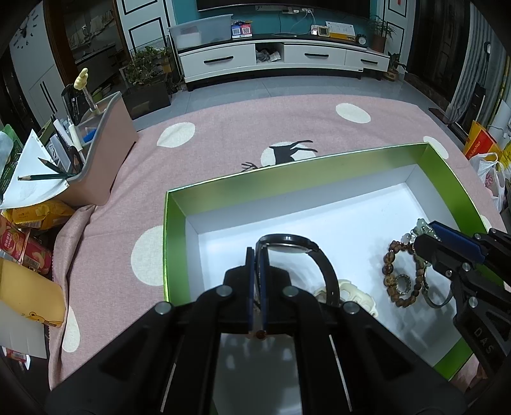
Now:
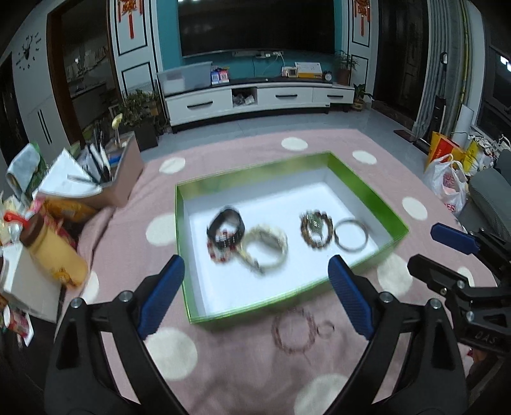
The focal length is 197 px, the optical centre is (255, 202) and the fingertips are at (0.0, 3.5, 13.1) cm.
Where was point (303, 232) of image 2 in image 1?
[388, 280]
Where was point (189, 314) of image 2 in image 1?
out of view
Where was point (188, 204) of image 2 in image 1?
[195, 220]
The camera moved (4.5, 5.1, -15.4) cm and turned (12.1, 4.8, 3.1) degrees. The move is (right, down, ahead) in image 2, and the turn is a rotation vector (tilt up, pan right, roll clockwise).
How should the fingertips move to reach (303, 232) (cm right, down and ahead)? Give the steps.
In image 1: (388, 280)
Lens distortion: too large to triangulate
Depth ≈ 29.0 cm
Right of the camera ≈ 7.3 cm
Down from the camera ≈ 4.5 cm
From the fingertips = (right, down, depth) - fingertips = (7.3, 4.5, 29.0) - (0.0, 3.5, 13.1) = (7.3, 1.0, 15.9) cm
If I closed now, would that point be between the fingertips? no
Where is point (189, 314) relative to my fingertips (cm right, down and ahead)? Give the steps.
In image 1: out of view, so can't triangulate
Depth ≈ 14.5 cm
Right of the camera ≈ -5.8 cm
Down from the camera ≈ 9.9 cm
From the fingertips = (right, down, depth) - fingertips = (-5.8, 9.9, 14.5) - (0.0, 3.5, 13.1) = (-5.8, 6.4, 1.4) cm
If I closed now, would that point be between the fingertips? no
